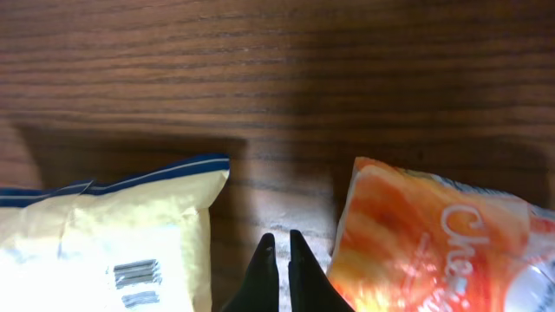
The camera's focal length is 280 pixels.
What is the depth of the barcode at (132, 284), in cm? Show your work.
Actual size ~ 1.6 cm
Endpoints: (116, 287), (162, 280)
Apparent size = sqrt((162 - 116)**2 + (287 - 280)**2) = 47 px
Distance = focal length * actual size / apparent size = 280 * 1.6 / 47 = 9.5 cm
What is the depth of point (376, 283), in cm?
8.8
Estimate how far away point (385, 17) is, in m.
0.11
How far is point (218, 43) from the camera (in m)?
0.12
